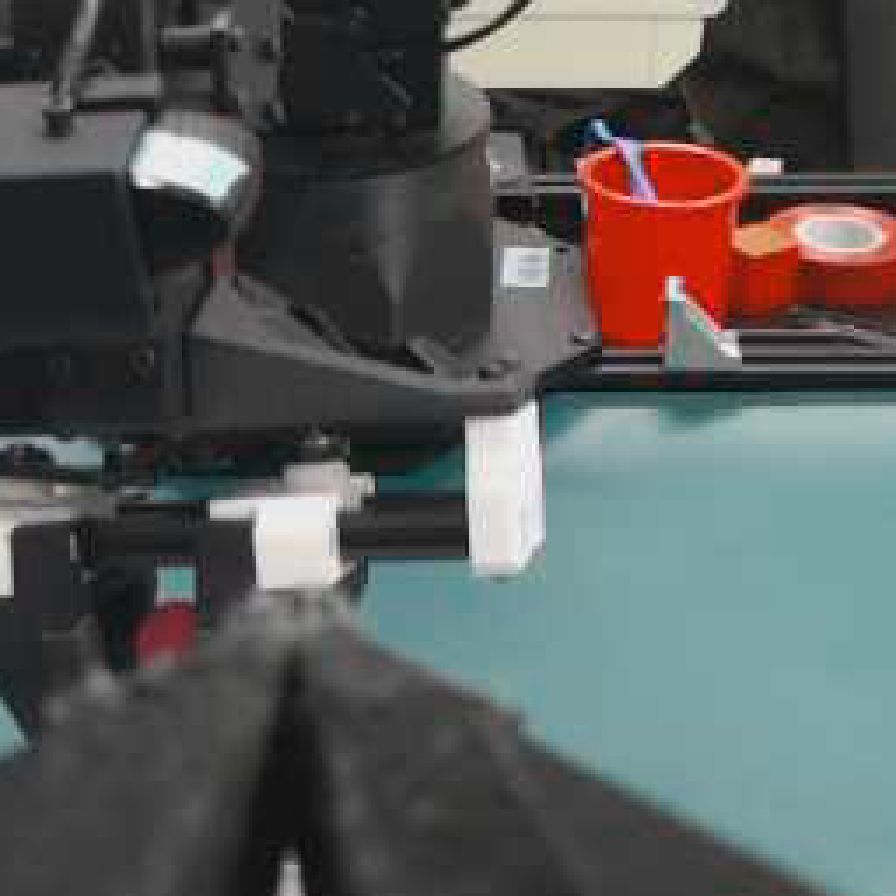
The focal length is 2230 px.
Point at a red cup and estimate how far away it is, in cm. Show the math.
Pixel: (656, 239)
Edges: (586, 245), (733, 245)
Apparent size = 733 - 586 = 147 px
Real size ~ 5.6 cm
Depth = focal length * real size / apparent size = 2230 * 5.6 / 147 = 85.0 cm
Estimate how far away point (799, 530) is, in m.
0.73
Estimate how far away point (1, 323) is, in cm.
38.8
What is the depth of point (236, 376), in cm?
43.0
